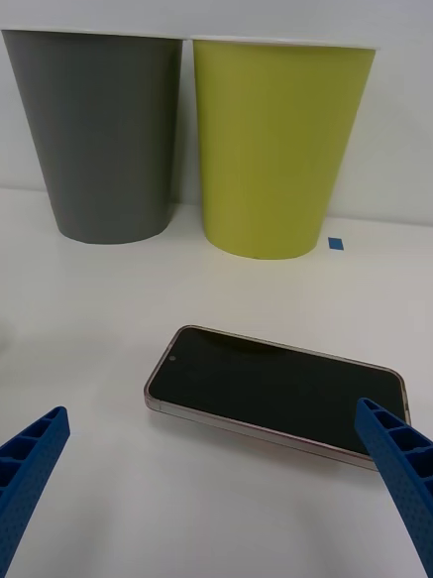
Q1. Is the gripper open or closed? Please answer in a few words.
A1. The gripper is open.

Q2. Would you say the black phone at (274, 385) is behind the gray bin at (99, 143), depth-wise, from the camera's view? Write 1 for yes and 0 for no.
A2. 0

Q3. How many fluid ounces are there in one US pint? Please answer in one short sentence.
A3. There are 16 US fluid ounces in one US pint.

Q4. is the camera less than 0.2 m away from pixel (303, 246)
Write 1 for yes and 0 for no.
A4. 0

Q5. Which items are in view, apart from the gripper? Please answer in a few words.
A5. A phone, a gray container, a yellow-green container and a small blue square.

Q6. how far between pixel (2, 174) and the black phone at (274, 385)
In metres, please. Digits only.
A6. 0.630

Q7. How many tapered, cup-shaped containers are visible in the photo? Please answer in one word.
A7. Two

